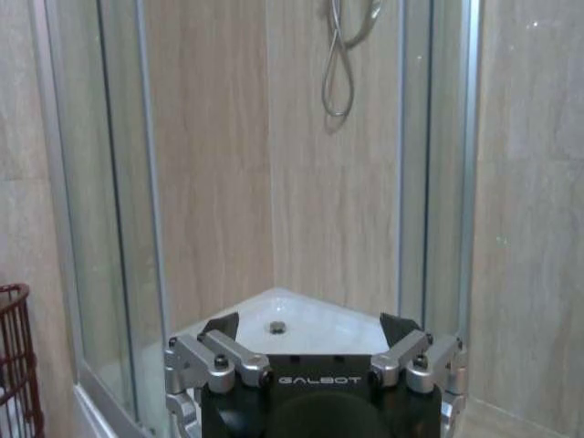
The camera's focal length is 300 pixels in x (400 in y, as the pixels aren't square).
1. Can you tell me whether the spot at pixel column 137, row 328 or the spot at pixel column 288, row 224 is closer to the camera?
The spot at pixel column 137, row 328
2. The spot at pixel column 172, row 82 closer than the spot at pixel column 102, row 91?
No
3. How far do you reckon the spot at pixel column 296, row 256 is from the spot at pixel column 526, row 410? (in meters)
0.892 meters
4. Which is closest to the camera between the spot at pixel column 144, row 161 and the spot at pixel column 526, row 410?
The spot at pixel column 144, row 161
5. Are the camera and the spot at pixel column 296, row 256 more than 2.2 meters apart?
No
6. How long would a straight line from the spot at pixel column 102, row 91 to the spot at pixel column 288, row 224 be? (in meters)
0.902 meters
